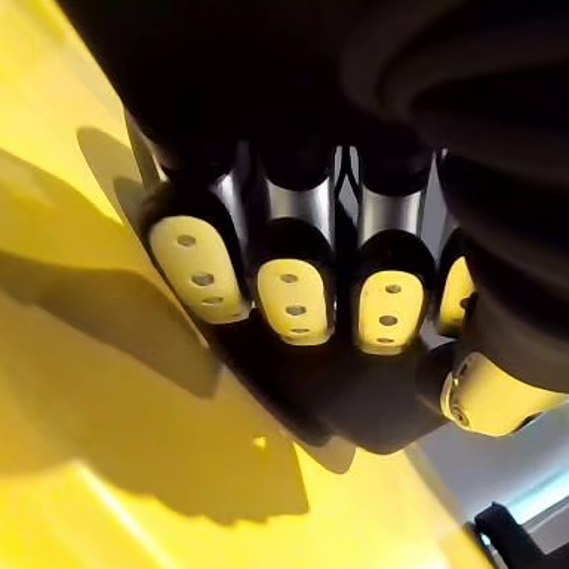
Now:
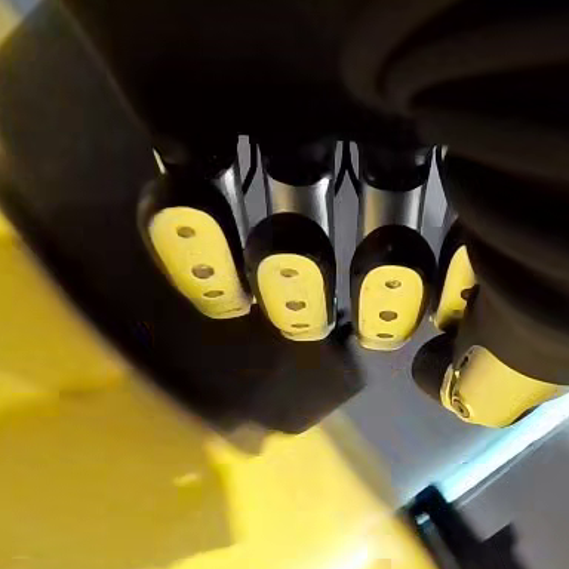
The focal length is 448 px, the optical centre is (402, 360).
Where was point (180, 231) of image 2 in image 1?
on the gripper
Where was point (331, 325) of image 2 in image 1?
on the gripper
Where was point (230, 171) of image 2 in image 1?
on the gripper
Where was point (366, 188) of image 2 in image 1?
on the gripper
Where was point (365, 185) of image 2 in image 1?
on the gripper
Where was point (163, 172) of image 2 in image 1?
on the gripper
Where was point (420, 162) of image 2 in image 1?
on the gripper
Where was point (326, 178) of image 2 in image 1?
on the gripper
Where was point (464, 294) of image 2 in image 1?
on the gripper
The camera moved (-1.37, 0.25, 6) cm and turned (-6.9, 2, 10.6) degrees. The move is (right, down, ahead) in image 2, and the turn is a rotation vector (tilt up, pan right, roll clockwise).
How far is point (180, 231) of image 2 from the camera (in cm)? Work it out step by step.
Match in image 1: it moves with the camera, so can't triangulate
Depth by eye ≈ 9.4 cm
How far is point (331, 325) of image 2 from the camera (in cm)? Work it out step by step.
Match in image 1: it moves with the camera, so can't triangulate
Depth by eye ≈ 12.5 cm
